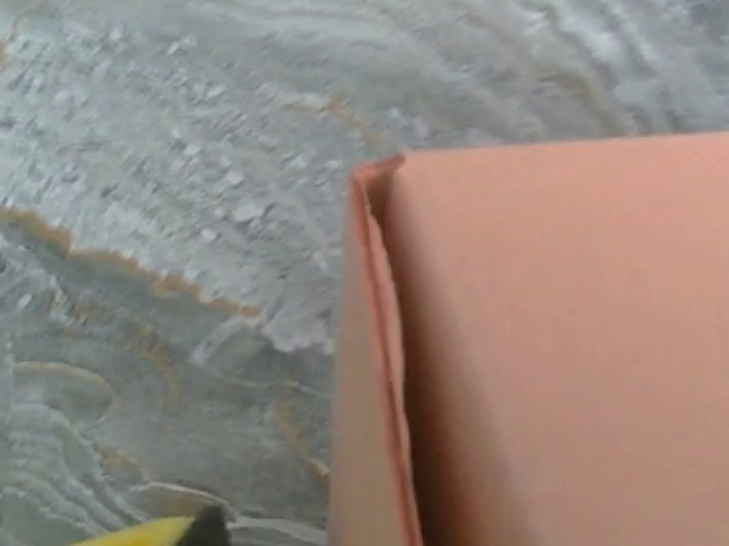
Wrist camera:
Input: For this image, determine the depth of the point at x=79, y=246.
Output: Around 0.143 meters.
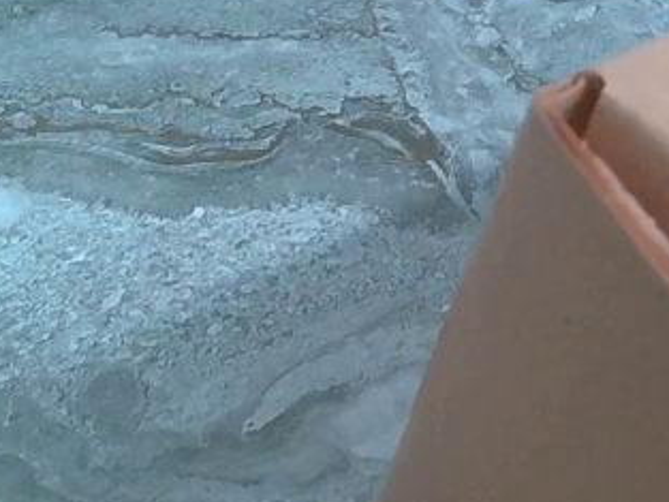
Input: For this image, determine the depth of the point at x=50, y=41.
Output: Around 0.228 meters.
